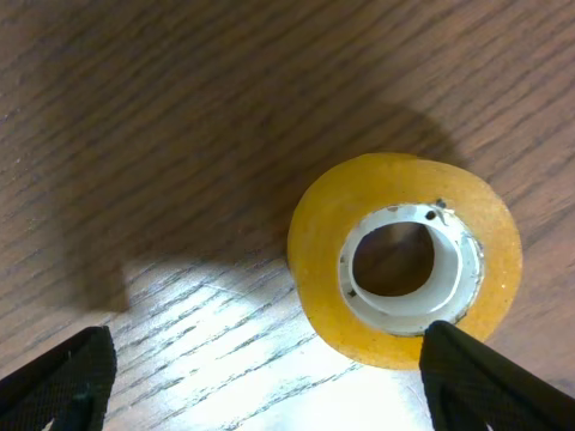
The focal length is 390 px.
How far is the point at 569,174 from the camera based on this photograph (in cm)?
11.4

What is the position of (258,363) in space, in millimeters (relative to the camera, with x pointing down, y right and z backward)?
(45, -9, -117)

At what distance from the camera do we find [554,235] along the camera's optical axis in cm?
11.8

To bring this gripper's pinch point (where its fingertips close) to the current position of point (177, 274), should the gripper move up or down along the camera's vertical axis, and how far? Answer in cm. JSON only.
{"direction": "up", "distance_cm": 1.8}

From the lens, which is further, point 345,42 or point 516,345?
point 516,345

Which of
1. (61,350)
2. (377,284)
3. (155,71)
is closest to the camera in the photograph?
(61,350)

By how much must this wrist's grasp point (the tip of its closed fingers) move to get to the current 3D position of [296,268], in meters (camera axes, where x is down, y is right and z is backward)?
(-0.021, 0.009, -0.008)

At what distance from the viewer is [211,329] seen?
0.11m

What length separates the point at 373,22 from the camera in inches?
3.87

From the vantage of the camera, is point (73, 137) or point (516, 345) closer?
point (73, 137)

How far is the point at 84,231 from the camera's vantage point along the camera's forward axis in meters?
0.10

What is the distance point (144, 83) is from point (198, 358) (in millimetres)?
79

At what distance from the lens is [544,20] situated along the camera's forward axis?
0.10m

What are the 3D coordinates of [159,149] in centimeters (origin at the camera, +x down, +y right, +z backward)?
(-1.7, -3.3, -9.9)

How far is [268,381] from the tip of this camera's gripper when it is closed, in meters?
0.03

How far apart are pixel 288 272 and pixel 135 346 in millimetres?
50

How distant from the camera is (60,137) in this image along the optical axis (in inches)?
3.76

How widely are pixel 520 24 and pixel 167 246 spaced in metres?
0.11

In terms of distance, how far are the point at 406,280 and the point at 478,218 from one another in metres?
0.03

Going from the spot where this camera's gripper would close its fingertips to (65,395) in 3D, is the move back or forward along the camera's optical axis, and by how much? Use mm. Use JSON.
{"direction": "back", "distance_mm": 23}

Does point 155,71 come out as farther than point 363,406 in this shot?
No

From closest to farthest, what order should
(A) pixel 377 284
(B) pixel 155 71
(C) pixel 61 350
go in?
(C) pixel 61 350, (B) pixel 155 71, (A) pixel 377 284

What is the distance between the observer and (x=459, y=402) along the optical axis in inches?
3.46

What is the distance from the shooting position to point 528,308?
0.403 ft

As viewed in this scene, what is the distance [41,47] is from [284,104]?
0.06m

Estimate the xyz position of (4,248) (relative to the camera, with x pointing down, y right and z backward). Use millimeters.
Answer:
(9, -77, -100)

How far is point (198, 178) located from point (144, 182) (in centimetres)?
1.4
